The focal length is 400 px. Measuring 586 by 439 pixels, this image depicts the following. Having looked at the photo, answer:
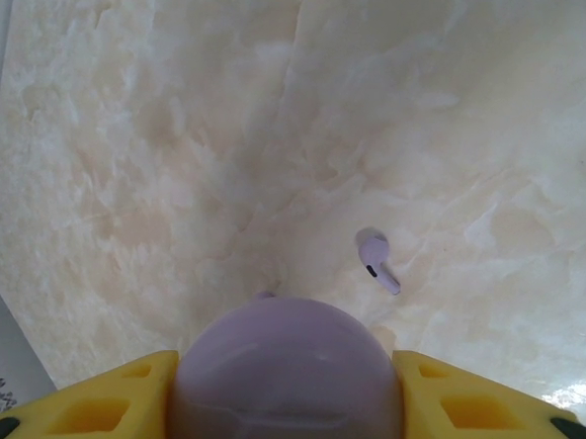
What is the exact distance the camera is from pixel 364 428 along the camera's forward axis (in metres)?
0.061

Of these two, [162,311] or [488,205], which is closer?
[488,205]

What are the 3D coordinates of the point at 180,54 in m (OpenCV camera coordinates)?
(-0.074, -0.109, 0.261)

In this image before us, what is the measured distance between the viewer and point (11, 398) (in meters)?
0.586

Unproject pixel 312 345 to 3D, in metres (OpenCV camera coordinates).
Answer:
(0.003, 0.022, 0.071)

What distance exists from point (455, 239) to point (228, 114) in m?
0.153

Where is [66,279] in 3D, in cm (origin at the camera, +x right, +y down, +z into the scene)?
(-26.2, 7.0, 45.0)

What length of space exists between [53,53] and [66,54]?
0.073 ft

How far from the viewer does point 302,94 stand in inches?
8.65

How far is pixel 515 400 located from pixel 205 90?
241 millimetres

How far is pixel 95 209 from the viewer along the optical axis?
0.372 m

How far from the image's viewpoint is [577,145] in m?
0.158

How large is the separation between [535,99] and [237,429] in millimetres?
166

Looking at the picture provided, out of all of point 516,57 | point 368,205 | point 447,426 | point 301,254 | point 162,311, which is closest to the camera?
point 447,426

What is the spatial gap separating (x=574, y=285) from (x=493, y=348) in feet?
0.160

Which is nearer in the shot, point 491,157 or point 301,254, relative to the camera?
point 491,157

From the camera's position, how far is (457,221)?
0.191m

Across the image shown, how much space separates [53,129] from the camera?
0.378 meters

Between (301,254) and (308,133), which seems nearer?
(308,133)

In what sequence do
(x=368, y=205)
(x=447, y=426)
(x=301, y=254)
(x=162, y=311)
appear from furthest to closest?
(x=162, y=311), (x=301, y=254), (x=368, y=205), (x=447, y=426)

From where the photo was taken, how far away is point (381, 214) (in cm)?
21.2

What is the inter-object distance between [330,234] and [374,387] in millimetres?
161

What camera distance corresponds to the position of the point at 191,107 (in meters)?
0.268
